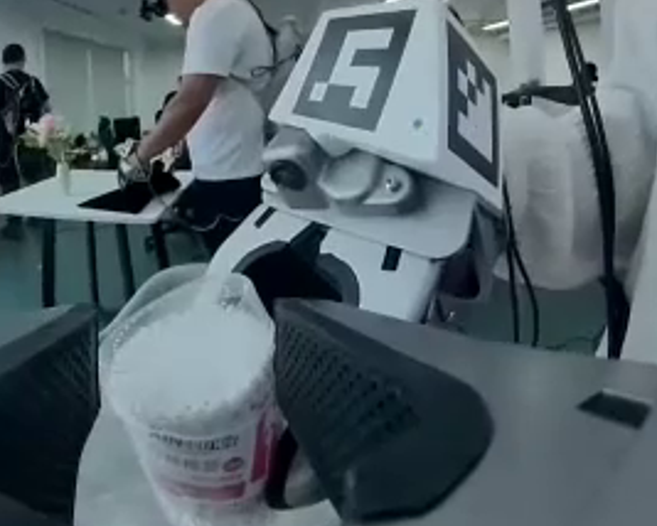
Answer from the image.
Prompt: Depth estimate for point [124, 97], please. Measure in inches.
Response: Roughly 218 inches.

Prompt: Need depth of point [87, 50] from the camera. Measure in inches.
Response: Roughly 157 inches.

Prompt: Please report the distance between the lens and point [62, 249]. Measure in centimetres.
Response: 225 centimetres from the camera.

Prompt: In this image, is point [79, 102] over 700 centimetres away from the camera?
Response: no

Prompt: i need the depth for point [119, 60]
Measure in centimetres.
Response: Its depth is about 515 centimetres.

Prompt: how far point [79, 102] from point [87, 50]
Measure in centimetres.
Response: About 87 centimetres.

